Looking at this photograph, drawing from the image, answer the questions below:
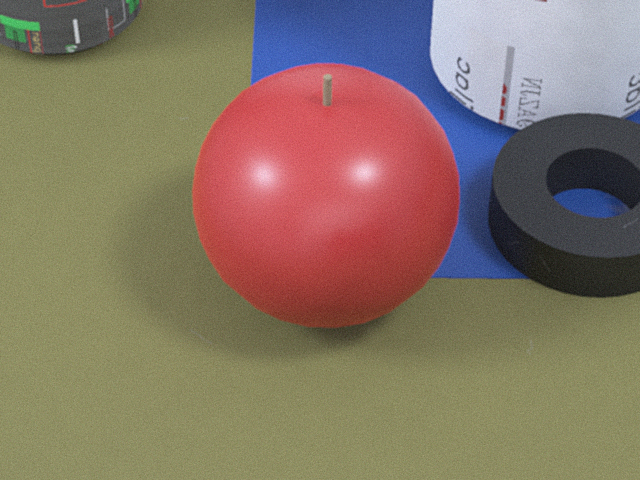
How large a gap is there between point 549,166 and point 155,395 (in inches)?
5.88

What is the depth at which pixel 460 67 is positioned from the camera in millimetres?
571

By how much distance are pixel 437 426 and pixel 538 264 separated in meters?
0.067

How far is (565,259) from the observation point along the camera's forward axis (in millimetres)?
517

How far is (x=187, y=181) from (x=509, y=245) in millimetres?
112

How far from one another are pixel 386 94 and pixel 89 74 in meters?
0.155

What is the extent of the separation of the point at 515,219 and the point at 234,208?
9.9 cm

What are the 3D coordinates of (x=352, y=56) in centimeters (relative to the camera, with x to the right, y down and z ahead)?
(1.2, -6.7, 60.7)

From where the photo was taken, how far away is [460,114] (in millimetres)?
585

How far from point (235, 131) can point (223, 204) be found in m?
0.022

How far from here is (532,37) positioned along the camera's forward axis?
542 millimetres

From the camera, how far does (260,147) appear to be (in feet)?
1.550

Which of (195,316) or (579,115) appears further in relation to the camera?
(579,115)

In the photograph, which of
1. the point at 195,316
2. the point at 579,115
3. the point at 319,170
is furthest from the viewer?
the point at 579,115

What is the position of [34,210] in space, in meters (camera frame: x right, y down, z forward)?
(-0.095, -0.010, 0.552)

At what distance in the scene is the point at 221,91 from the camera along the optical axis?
594mm

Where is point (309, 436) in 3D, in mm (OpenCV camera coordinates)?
(-3, 58, 489)

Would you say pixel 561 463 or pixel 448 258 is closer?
pixel 561 463

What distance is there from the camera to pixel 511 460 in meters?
0.484

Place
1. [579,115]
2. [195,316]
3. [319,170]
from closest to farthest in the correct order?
[319,170] < [195,316] < [579,115]

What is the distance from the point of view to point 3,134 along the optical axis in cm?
57.8

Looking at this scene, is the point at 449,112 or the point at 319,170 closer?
the point at 319,170

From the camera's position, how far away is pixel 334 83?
48.5 cm
